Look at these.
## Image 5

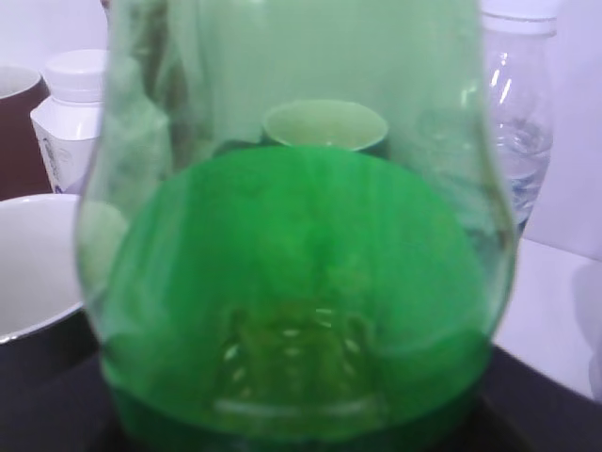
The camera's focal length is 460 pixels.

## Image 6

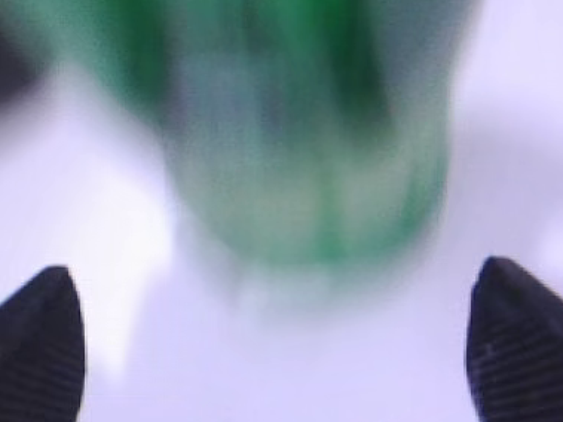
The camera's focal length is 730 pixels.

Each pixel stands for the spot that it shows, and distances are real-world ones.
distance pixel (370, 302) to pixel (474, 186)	4.1 centimetres
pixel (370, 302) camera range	17.3 centimetres
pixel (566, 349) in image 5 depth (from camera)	21.9 centimetres
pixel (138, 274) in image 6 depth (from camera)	18.1 centimetres
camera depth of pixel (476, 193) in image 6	18.3 centimetres
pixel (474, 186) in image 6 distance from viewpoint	18.4 centimetres
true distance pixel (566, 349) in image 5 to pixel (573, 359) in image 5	0.5 centimetres
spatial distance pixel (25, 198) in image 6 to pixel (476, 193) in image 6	11.8 centimetres
